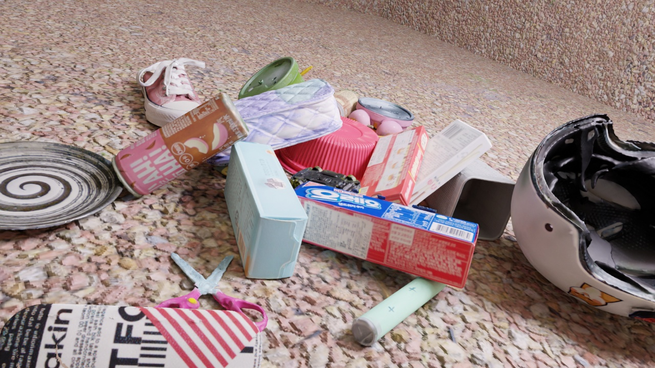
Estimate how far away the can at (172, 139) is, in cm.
53.5
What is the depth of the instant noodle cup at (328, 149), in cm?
74.9
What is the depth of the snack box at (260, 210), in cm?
52.1
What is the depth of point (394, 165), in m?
0.643
